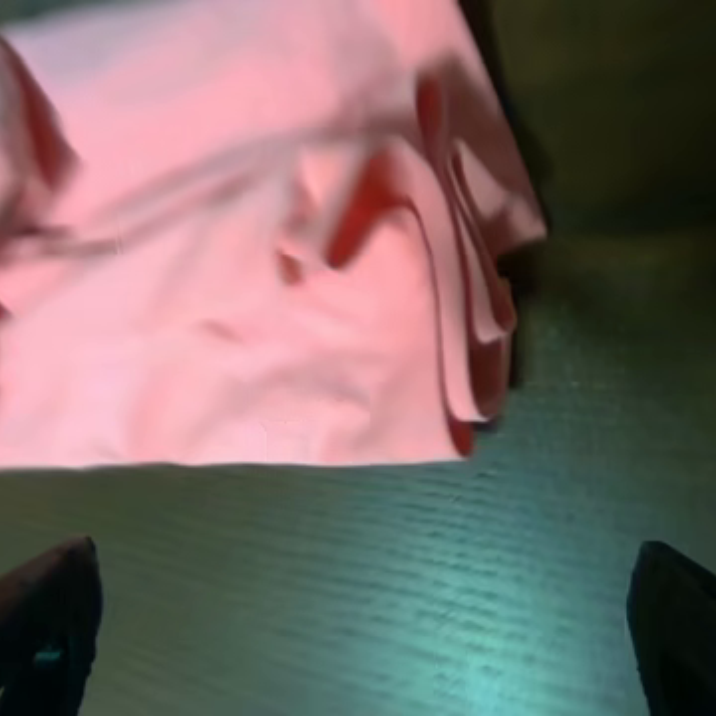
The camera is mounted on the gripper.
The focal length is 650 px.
Operator: To center the gripper on the pink cloth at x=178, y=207, go left or right?
Robot: Left.
Operator: Question for the scene: gripper goes 4 inches ahead in its facing direction — is the pink cloth still beyond it?
Robot: Yep
Operator: From what the wrist cam shows, up or down to be dead-on the pink cloth?
Robot: Shift up.
